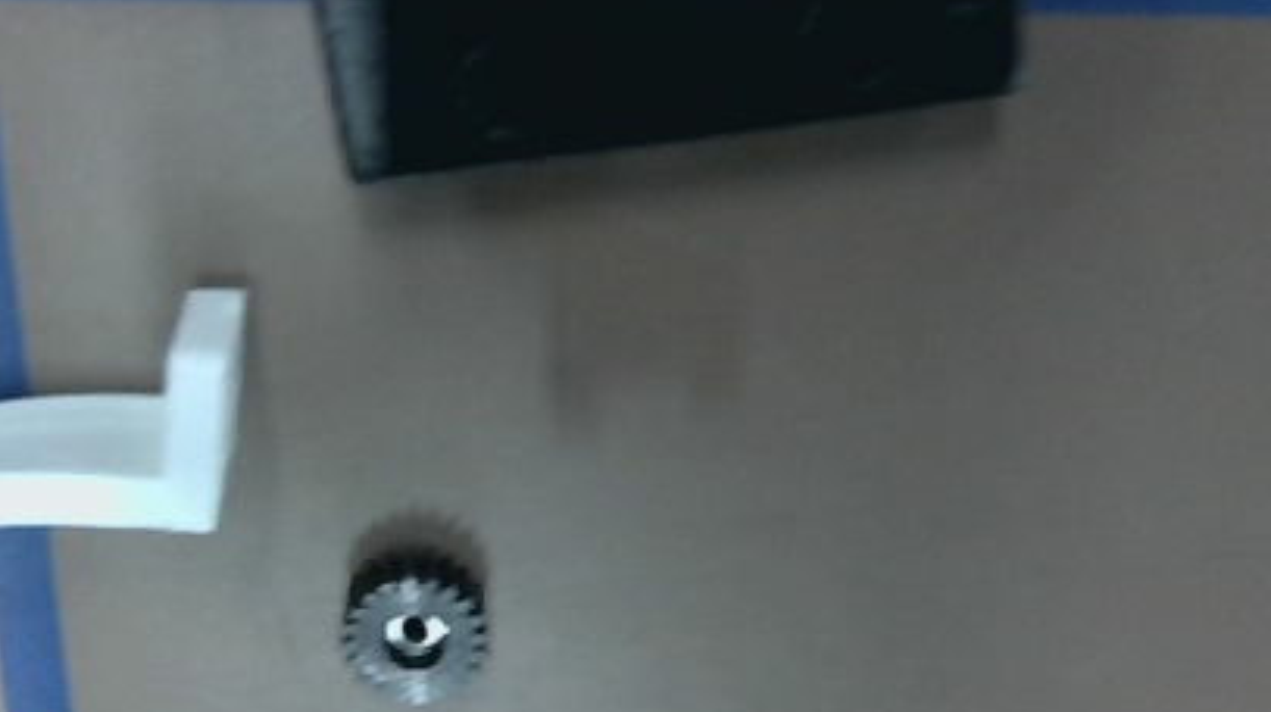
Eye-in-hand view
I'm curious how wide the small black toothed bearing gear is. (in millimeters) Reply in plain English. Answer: The small black toothed bearing gear has a width of 20mm.
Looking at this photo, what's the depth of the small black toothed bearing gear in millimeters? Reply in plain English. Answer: Looking through the camera, the small black toothed bearing gear is about 207mm away.
